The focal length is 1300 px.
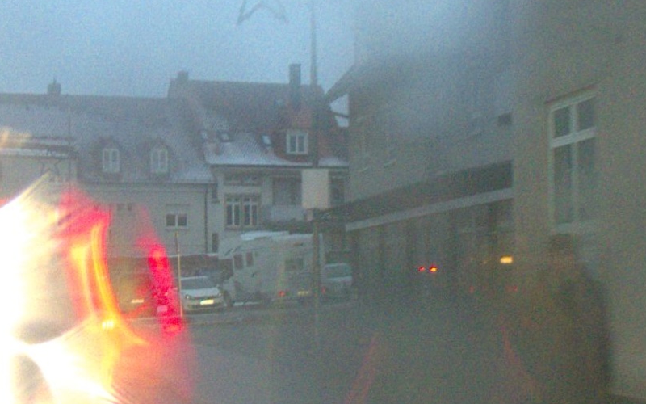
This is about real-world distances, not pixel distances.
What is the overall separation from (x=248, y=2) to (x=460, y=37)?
12.9 m

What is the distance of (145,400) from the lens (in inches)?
747

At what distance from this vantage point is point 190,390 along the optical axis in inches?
725

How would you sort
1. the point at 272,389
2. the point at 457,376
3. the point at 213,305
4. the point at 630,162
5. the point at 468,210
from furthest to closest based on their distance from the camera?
the point at 213,305, the point at 468,210, the point at 457,376, the point at 272,389, the point at 630,162

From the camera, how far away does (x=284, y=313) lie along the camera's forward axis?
45253mm

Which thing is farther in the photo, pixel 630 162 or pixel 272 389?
pixel 272 389

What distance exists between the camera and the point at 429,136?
115ft

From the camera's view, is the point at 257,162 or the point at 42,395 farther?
the point at 257,162

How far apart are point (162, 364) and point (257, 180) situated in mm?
60137

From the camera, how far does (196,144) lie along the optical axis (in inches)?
3069

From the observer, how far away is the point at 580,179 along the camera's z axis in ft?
55.9

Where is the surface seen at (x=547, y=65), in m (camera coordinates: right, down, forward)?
(2.94, -1.71, 17.79)

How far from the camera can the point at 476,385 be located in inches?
733

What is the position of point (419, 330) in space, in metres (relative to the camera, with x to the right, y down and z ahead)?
(2.61, 3.36, 35.90)

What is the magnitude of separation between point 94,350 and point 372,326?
16.3m

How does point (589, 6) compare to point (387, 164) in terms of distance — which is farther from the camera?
point (387, 164)

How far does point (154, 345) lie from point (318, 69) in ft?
16.6

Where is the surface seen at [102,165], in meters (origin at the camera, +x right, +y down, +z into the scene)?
(-12.60, -2.02, 74.05)

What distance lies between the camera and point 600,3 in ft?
53.5

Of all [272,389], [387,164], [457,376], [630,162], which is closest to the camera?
[630,162]

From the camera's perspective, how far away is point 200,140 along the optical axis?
78091mm

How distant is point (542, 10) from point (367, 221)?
860 inches

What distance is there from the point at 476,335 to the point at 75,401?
21.1ft
